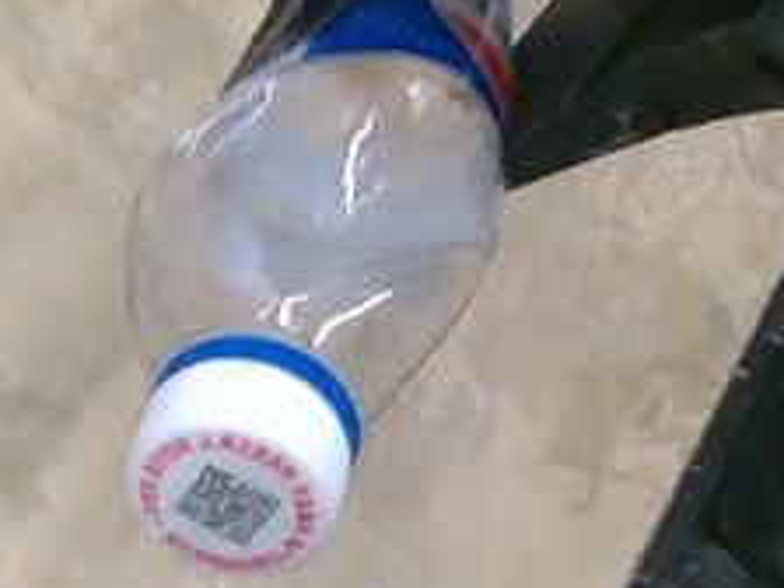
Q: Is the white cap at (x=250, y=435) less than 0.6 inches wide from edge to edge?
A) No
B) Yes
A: A
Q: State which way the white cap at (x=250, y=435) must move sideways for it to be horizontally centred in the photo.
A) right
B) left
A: A
